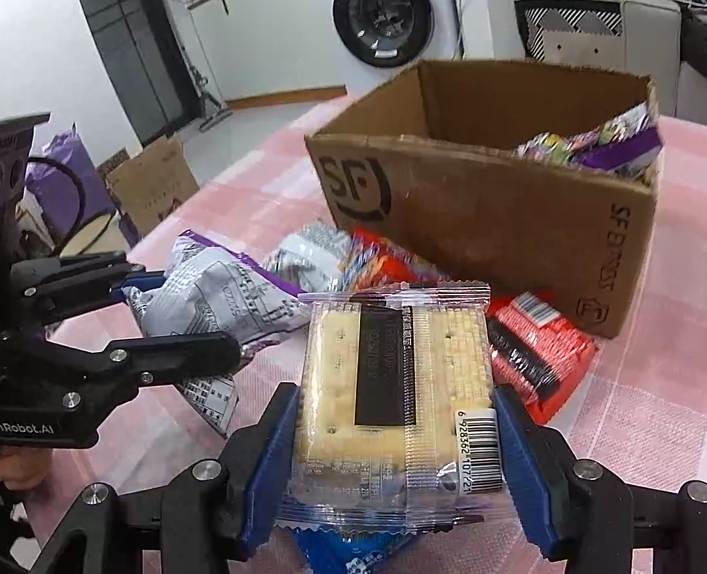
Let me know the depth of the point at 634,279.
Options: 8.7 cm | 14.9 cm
14.9 cm
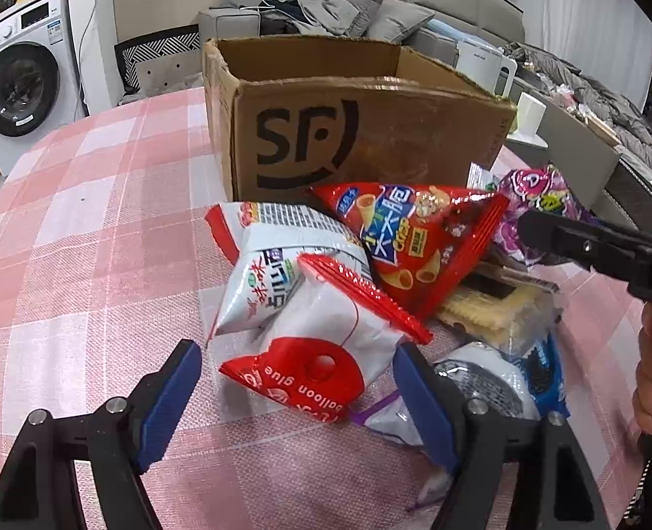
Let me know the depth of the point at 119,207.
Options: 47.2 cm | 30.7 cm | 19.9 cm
19.9 cm
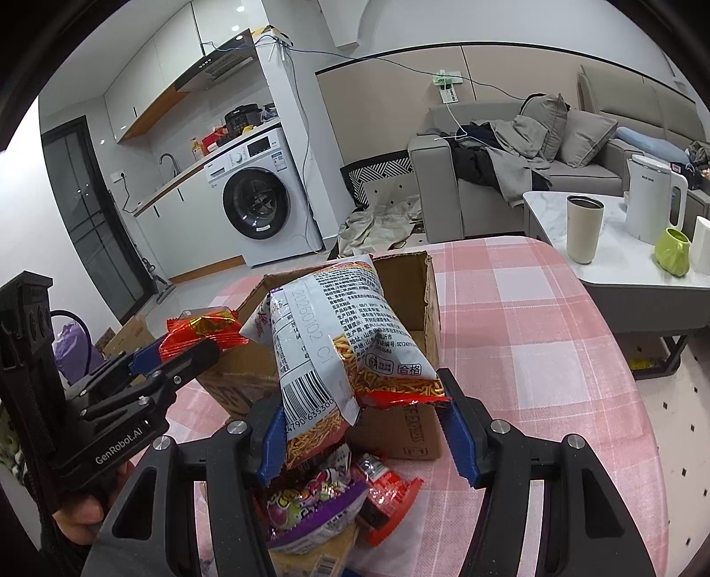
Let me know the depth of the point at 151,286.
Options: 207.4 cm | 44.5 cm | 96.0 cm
207.4 cm
